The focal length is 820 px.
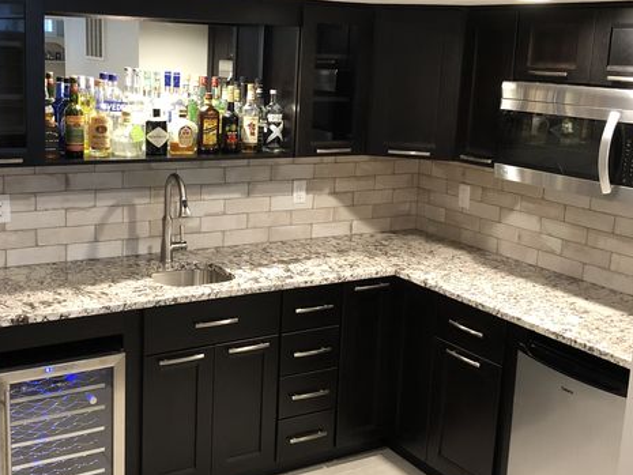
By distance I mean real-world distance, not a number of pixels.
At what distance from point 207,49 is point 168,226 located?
0.83 m

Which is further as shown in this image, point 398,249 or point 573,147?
point 398,249

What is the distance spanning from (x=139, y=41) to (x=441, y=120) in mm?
1419

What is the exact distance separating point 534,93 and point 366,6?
909 mm

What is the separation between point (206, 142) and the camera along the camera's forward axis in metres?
3.62

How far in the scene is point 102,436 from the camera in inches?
124

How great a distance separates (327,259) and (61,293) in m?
1.28

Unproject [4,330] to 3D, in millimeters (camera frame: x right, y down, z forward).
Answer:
(-1113, 331, 2883)

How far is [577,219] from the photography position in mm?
3656

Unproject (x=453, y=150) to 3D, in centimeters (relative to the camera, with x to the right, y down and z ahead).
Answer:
(64, -41, 384)

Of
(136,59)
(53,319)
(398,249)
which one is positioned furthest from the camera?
(398,249)

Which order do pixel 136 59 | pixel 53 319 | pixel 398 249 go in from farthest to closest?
pixel 398 249 → pixel 136 59 → pixel 53 319

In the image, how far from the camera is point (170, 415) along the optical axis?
3322 millimetres

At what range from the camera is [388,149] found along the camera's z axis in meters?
3.89

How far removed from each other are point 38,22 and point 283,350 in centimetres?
168

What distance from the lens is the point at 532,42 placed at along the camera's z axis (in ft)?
11.1

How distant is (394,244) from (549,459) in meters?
1.48

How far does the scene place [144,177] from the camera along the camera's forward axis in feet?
12.0

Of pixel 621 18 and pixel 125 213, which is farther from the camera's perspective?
pixel 125 213

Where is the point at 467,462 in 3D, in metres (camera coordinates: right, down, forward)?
(0.64, 0.95, 3.54)

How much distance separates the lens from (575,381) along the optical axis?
292cm

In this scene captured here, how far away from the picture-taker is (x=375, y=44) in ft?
12.4
